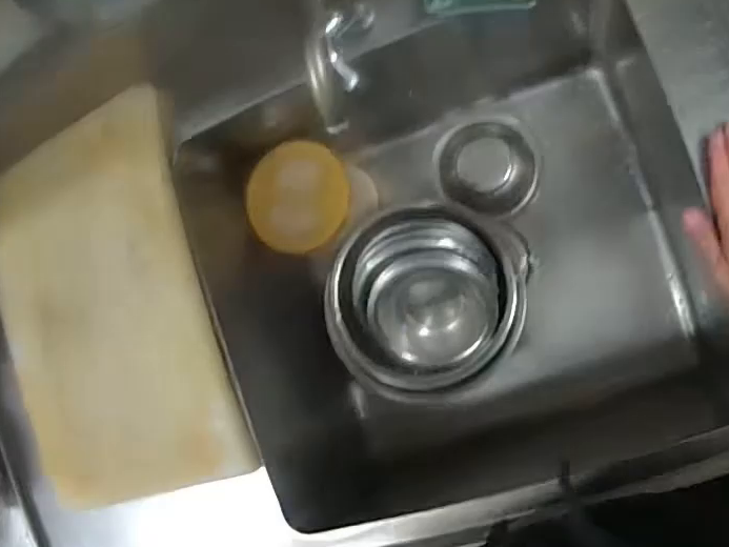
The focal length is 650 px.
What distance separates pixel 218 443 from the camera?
66.5 centimetres

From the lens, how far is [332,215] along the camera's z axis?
793mm

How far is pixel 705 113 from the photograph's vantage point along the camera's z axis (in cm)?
52.1

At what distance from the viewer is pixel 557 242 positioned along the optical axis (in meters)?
0.86

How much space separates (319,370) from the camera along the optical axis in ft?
2.98

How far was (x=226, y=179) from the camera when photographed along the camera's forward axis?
838 mm

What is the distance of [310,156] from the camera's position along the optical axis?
0.79 m

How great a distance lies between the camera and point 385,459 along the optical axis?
2.881 ft

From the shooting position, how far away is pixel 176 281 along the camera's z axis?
26.68 inches
